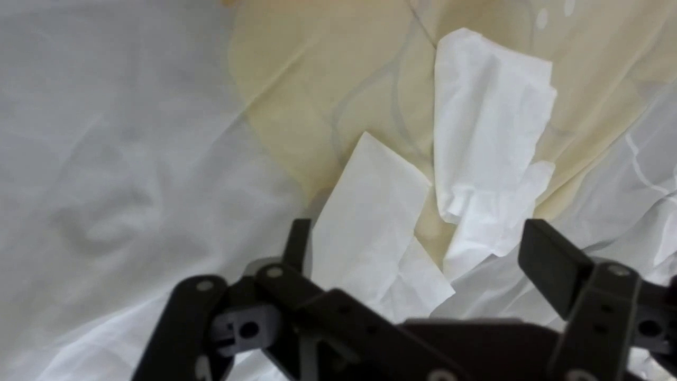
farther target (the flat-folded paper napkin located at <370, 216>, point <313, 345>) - The flat-folded paper napkin located at <370, 216>
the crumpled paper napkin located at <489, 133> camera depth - 23.2 cm
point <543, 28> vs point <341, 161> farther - Point <543, 28>
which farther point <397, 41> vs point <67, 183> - Point <397, 41>
